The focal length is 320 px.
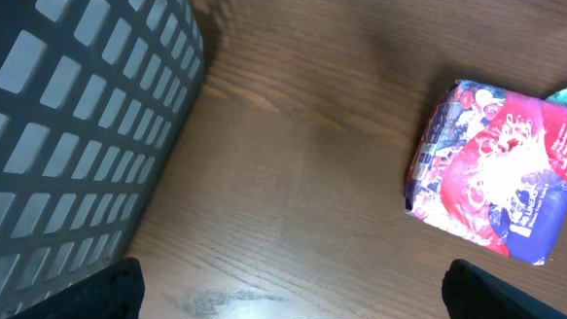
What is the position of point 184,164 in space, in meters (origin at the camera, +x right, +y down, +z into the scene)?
(-0.105, 0.006, 0.338)

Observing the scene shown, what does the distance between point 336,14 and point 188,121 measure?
0.202m

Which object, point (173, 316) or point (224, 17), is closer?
point (173, 316)

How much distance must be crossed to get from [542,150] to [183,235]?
0.327 m

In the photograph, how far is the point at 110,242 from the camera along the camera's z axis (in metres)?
0.280

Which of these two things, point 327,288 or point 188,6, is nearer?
point 188,6

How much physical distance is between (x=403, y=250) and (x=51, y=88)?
305 millimetres

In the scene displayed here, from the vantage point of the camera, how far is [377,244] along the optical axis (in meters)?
0.312

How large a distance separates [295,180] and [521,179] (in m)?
0.195

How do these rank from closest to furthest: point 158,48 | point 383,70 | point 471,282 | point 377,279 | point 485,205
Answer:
point 471,282, point 158,48, point 485,205, point 377,279, point 383,70

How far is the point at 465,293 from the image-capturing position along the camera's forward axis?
83mm

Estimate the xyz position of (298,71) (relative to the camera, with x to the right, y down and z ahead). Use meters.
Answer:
(0.016, -0.095, 0.345)

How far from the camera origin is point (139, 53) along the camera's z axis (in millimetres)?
206

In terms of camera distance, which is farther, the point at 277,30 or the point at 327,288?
the point at 277,30

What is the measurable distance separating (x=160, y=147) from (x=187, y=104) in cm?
5.1

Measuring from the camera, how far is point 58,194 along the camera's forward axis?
185 mm

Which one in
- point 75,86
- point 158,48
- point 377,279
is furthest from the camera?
point 377,279

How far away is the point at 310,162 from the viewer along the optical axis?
0.329 metres

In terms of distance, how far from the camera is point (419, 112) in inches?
12.93

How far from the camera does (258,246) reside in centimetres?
32.0

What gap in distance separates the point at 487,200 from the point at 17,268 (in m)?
0.321

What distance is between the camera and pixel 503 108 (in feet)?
0.796

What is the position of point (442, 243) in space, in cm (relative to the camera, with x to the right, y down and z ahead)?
(15.9, 8.4, 30.8)
